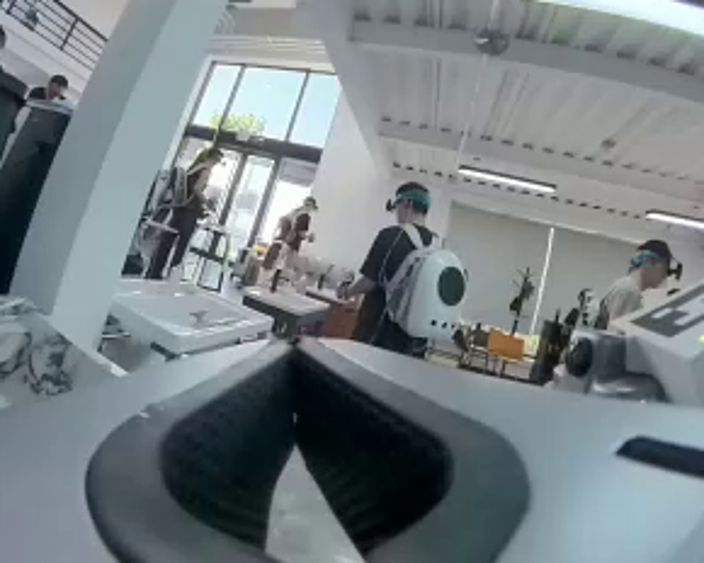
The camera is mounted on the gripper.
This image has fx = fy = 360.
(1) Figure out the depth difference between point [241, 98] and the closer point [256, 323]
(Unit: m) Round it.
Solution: Approx. 4.3 m.
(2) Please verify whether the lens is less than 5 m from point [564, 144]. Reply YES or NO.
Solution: YES.
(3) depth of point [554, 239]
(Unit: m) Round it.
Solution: Approx. 5.3 m.
